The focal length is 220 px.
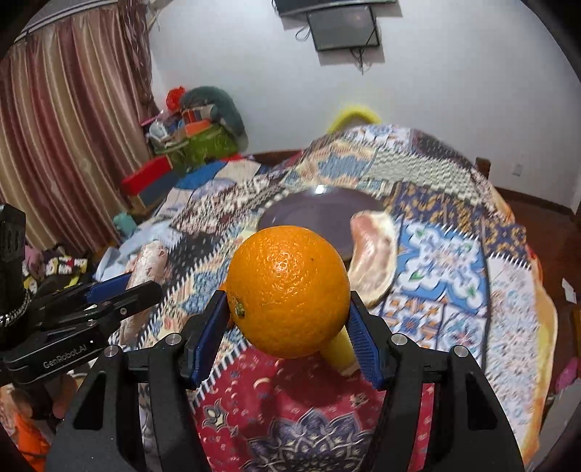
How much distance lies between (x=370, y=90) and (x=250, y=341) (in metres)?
1.496

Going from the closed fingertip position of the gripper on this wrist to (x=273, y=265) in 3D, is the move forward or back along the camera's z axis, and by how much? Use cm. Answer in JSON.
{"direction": "back", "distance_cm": 3.5}

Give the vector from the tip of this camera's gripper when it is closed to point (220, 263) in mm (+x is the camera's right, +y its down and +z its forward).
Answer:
(-93, -4, 192)

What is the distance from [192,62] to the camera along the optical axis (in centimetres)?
131.7

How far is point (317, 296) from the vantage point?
0.090m

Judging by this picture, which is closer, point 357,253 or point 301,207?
point 357,253

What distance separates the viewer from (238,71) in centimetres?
128.8

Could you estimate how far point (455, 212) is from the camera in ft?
0.899

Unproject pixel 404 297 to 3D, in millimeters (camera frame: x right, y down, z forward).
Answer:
(127, 59, 207)

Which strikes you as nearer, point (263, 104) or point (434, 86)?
point (434, 86)

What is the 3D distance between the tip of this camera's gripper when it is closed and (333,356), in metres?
0.070

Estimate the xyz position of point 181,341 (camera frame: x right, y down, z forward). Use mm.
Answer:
(-39, 38, 73)

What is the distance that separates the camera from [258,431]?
13.4 centimetres

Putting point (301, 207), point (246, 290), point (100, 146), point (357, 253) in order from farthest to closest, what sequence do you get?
point (100, 146) → point (301, 207) → point (357, 253) → point (246, 290)

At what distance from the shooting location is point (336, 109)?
50.00 inches

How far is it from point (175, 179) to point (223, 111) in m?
0.745

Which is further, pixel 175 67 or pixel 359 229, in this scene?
pixel 175 67

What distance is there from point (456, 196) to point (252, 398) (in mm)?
443

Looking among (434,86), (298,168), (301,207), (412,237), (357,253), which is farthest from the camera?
(434,86)

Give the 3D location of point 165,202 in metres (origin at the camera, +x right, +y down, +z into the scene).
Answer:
(-0.575, -0.190, 0.975)

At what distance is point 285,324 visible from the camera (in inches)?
3.47

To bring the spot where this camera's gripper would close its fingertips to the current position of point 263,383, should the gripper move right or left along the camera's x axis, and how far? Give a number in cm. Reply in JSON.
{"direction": "left", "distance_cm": 2.0}

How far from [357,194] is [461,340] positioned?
0.902 ft

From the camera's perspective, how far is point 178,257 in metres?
0.361

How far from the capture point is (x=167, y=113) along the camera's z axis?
1.556 metres

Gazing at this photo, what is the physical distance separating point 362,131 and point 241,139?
1.389m

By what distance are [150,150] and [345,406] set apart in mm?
2062
